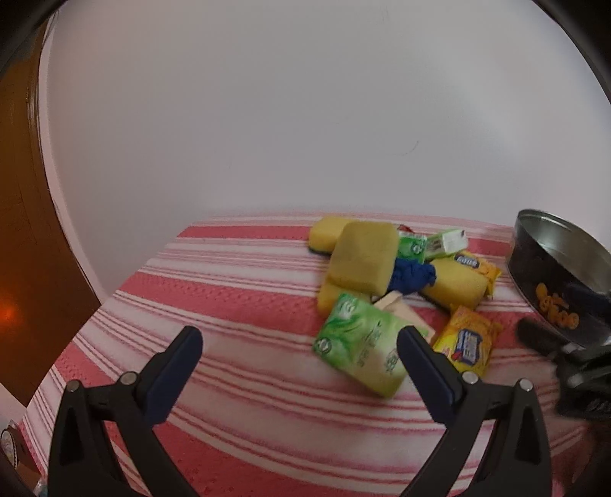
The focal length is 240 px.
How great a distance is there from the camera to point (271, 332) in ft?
0.74

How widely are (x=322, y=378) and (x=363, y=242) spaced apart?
0.411 feet

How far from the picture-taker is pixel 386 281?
0.627 ft

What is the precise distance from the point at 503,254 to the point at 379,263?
0.853 ft

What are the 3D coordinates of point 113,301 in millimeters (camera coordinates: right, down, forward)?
(-307, 75, 286)

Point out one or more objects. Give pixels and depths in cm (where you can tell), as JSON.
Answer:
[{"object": "yellow snack packet", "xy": [469, 340], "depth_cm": 14.2}, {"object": "round metal tin", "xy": [550, 306]}, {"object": "green tissue pack", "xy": [361, 350]}, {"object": "yellow sponge", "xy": [363, 260], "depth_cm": 20.2}, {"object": "red-and-white striped tablecloth", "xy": [237, 275], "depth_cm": 31.9}]

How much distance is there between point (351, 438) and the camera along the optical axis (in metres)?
0.13

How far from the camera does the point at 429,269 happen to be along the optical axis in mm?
197

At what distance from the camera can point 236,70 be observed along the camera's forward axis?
0.36 m

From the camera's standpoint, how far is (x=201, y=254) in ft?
1.25

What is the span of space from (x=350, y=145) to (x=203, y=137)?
0.33m

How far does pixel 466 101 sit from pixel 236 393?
0.52m

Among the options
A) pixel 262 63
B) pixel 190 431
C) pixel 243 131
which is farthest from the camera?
pixel 243 131

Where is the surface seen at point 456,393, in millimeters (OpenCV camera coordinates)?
(53, 48, 58)

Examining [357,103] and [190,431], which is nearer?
[190,431]

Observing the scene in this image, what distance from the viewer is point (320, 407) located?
154 millimetres

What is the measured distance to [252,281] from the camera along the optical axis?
0.30 meters

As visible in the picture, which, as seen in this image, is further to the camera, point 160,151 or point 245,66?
point 160,151
